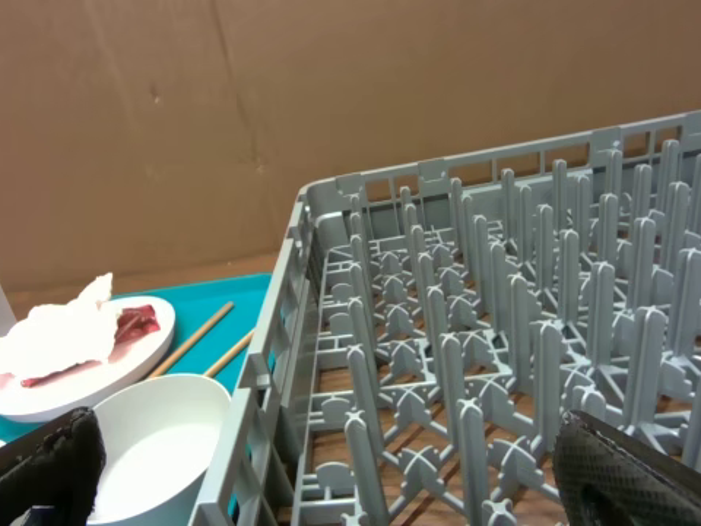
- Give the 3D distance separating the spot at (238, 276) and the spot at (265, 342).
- 29.0 centimetres
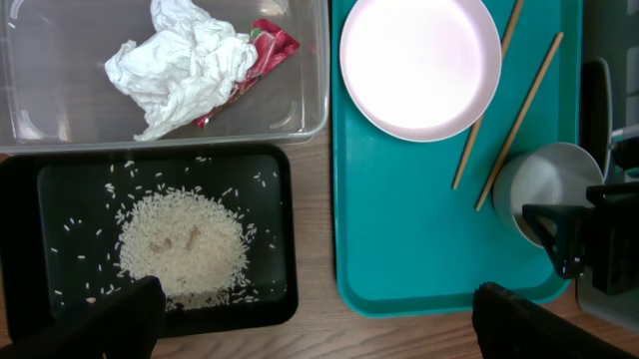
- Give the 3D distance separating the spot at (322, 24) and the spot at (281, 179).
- 16.6 centimetres
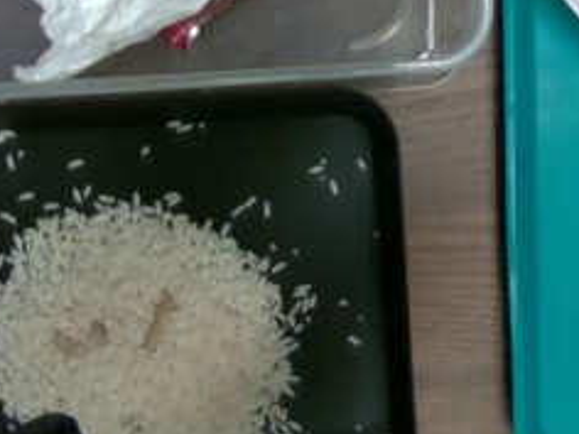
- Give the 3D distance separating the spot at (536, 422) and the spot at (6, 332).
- 23.9 centimetres
